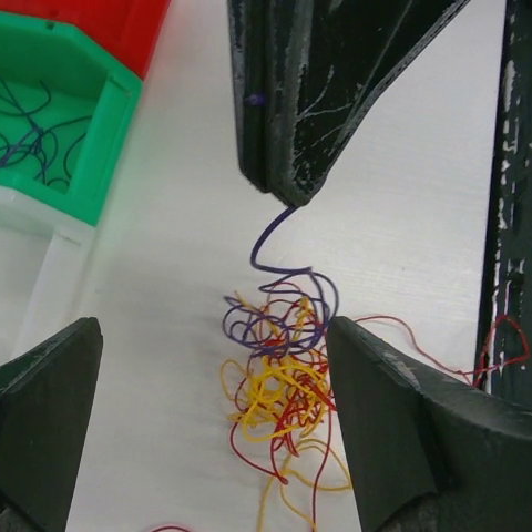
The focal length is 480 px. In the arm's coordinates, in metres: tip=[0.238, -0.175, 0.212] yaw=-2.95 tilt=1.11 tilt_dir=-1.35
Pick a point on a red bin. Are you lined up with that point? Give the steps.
Red bin: pixel (115, 30)
Going straight down, the gripper lands at: (234, 357)
Offset right in the image ≈ -0.082 m
Offset up in the image ≈ 0.238 m
Image right, in the arm's axes = (cos(yaw), sin(yaw)) = (cos(-2.95), sin(-2.95)) = (-0.982, -0.190)
Image up, in the arm's axes = (-sin(yaw), cos(yaw)) = (0.190, -0.982)
Move = offset right · image right + offset up · image up = -0.082 · (-0.982, -0.190) + 0.238 · (0.190, -0.982) = (0.126, -0.218) m
Goal = tip + move = (0.238, -0.175) + (0.126, -0.218) = (0.364, -0.393) m
Distance to move = √(0.126² + (-0.218)²) = 0.252 m
Lined up (within 0.02 m)? 0.252 ≥ 0.02, so no
